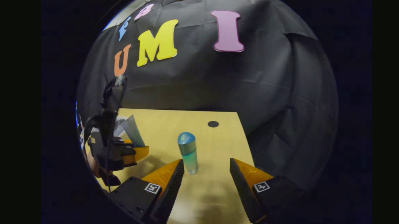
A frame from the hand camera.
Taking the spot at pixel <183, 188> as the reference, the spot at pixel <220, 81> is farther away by 0.352 meters.
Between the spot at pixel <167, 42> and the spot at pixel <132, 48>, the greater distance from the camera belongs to the spot at pixel <132, 48>.
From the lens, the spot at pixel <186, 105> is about 0.704 meters away.
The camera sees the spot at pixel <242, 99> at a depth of 0.616 meters.
